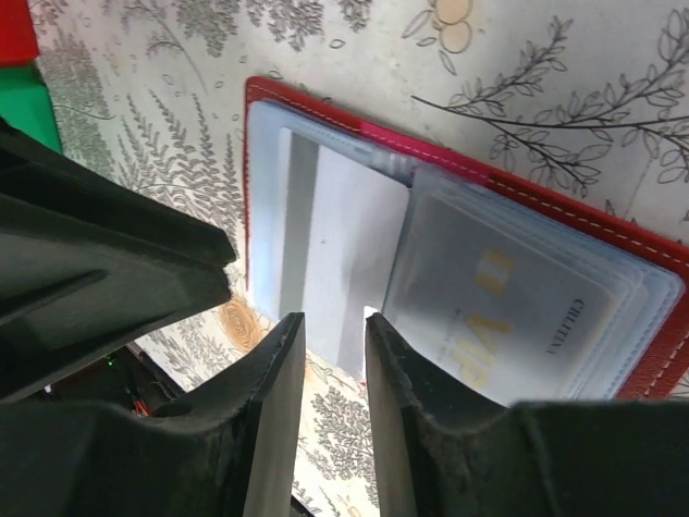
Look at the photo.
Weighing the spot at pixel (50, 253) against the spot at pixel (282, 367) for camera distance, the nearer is the spot at pixel (282, 367).
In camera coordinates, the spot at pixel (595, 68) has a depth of 4 in.
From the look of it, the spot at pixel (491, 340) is 5 in from the camera.
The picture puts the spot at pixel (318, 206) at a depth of 6 in.
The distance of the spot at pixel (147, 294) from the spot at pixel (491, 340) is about 4 in.
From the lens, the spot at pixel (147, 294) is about 5 in away.
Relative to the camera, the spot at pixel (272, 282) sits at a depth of 8 in.
